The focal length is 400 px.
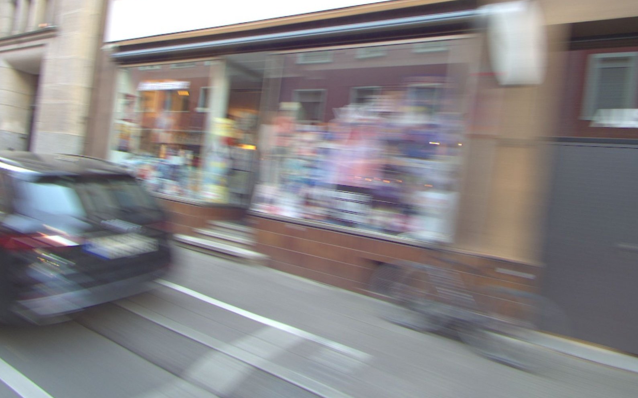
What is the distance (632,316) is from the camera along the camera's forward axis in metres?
4.35

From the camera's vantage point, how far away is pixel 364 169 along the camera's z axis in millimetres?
5592

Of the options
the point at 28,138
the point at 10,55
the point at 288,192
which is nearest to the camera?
the point at 288,192

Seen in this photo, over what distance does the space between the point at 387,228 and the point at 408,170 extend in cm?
98

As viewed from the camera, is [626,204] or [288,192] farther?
[288,192]

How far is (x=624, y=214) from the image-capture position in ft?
14.5

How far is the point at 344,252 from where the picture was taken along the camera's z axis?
5.52 metres

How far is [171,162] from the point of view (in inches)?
329

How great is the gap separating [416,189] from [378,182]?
0.61m

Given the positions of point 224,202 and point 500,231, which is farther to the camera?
point 224,202

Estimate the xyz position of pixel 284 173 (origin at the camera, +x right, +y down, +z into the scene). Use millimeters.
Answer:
(-578, -400, 6562)

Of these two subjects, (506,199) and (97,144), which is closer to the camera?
(506,199)

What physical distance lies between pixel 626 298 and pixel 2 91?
47.1 feet

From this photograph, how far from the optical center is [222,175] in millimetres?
7376

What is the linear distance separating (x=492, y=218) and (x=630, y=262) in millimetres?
1448

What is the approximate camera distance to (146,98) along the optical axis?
10002mm

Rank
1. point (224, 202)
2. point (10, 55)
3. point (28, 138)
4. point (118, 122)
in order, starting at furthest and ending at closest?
point (28, 138) → point (10, 55) → point (118, 122) → point (224, 202)

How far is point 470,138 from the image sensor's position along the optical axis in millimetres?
4793

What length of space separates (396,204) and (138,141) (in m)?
6.79

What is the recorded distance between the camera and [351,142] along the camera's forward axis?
5.76 m

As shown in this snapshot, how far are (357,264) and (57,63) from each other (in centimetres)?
856

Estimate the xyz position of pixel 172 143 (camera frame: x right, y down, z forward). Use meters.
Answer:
(-3.88, -1.43, 10.37)

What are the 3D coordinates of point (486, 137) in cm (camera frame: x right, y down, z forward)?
(179, -63, 427)
